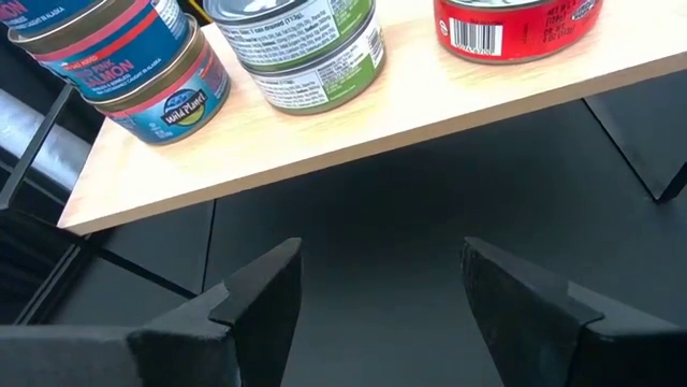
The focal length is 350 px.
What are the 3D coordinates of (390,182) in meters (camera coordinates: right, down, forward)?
(0.044, -0.015, 0.349)

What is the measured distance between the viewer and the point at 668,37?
162mm

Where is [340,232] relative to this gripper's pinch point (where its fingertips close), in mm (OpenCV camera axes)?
(-15, 15, 226)

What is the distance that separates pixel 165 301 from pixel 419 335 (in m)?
0.258

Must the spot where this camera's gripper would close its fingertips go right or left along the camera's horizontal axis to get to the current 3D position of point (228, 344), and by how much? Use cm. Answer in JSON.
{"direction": "left", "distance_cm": 3.0}

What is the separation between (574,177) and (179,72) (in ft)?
1.027

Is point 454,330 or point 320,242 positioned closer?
point 454,330

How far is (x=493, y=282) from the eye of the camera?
0.277 ft

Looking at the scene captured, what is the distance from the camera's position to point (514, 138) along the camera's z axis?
33.2 centimetres

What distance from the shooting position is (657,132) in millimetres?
292

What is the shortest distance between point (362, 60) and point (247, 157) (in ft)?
0.284

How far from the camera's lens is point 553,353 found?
6.5 centimetres

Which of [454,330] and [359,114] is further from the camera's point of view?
[454,330]

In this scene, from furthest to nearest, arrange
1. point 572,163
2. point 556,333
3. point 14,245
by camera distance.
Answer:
point 14,245
point 572,163
point 556,333

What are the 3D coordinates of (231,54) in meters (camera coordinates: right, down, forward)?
(-0.094, -0.117, 0.282)

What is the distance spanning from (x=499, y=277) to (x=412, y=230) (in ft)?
0.764

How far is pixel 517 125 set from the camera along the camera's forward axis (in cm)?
33.9

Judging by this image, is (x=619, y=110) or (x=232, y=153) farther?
(x=619, y=110)

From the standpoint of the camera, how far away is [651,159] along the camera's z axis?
0.282 m

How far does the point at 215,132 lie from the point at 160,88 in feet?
0.133

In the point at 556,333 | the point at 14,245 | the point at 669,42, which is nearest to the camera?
the point at 556,333

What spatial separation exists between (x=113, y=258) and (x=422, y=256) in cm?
24.8

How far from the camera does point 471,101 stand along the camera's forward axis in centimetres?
17.7

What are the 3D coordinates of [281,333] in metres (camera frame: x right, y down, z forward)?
(-0.016, 0.034, 0.087)

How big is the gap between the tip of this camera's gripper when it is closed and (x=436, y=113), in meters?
0.101

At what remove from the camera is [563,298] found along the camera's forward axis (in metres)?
0.066

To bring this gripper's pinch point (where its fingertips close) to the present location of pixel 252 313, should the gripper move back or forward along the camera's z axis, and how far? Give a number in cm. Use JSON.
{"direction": "back", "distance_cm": 4.2}
